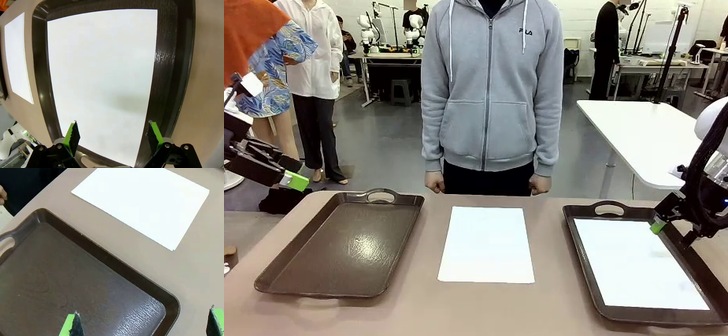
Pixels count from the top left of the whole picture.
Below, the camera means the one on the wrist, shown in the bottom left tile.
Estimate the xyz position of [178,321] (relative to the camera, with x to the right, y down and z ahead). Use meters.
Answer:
(0.125, 0.135, 0.414)

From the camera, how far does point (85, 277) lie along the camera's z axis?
0.459m

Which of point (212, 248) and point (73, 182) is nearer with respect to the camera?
point (212, 248)

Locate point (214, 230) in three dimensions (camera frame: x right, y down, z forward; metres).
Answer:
(0.242, -0.049, 0.502)

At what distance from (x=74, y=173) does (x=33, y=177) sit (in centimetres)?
22.0

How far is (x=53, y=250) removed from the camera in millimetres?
490

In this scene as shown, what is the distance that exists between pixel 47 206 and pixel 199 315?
432 mm

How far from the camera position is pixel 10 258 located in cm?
48.4

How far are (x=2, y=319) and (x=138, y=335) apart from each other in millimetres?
278

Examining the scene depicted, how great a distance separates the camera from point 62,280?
458 mm

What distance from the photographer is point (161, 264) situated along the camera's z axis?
470 mm

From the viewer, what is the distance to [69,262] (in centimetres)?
47.6

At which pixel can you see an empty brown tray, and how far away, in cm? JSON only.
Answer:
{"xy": [64, 300], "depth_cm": 43.8}

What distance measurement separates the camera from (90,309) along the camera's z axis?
42.8 centimetres

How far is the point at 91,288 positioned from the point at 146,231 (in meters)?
0.176

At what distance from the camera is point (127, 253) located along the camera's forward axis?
485 mm

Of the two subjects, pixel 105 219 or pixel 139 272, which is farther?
pixel 105 219

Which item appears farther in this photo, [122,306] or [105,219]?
[105,219]
